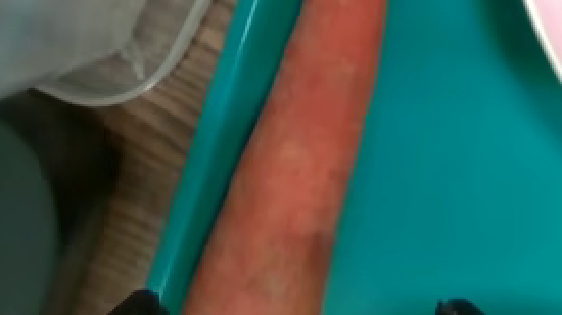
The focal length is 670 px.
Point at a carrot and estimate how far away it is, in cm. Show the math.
Pixel: (252, 307)
Edge pixels: (252, 135), (352, 166)
Span in the image = sqrt((352 - 252)^2 + (166 - 135)^2) = 105 px
True span ≈ 2.1 cm
Distance = focal length * true span / span in the image = 670 * 2.1 / 105 = 13.4 cm
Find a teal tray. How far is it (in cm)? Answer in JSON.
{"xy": [501, 219], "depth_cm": 15.0}
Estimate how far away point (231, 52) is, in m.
0.142
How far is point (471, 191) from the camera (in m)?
0.150
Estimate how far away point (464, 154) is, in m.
0.149
